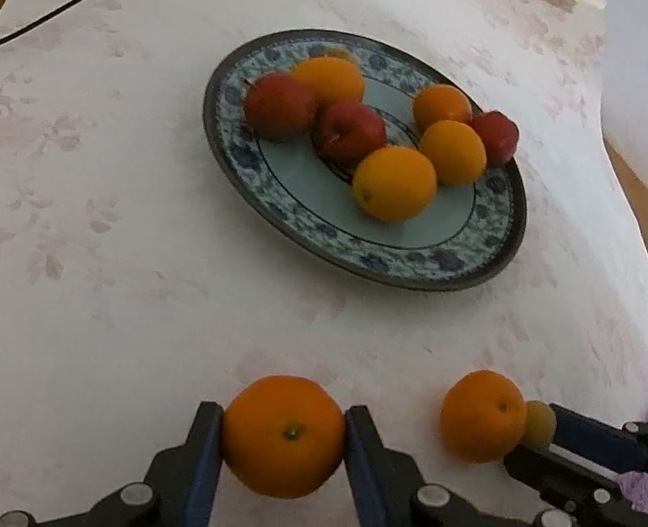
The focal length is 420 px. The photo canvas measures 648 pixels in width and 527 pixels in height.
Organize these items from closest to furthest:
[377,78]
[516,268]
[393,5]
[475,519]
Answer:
1. [475,519]
2. [516,268]
3. [377,78]
4. [393,5]

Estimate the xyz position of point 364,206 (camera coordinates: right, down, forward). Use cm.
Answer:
(1.7, -2.4, 17.5)

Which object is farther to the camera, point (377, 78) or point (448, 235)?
point (377, 78)

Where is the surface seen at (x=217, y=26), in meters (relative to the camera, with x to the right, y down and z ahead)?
(-0.065, -0.157, 0.237)

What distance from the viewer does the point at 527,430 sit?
0.494ft

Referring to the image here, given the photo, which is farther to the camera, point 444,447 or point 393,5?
point 393,5

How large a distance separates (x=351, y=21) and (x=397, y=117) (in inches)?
4.73

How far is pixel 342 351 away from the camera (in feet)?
0.524

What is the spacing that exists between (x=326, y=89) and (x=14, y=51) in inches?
7.68

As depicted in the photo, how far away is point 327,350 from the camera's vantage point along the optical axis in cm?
15.8

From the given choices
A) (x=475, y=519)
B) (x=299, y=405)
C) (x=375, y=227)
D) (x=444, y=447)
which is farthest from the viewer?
(x=375, y=227)

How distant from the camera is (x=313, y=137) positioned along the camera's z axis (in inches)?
7.86

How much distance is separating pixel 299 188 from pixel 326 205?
0.046ft

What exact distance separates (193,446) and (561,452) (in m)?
0.179

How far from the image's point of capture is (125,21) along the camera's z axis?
217 millimetres

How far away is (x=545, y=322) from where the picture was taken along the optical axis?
20.4cm

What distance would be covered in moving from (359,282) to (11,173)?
0.545 feet

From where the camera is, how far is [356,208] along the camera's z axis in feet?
0.620

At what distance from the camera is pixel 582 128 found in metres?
0.342

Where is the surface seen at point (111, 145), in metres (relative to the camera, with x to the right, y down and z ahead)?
(-0.096, -0.057, 0.171)

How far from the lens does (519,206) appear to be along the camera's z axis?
0.211m

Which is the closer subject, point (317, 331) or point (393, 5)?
point (317, 331)

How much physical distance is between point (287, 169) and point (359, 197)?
0.121 feet
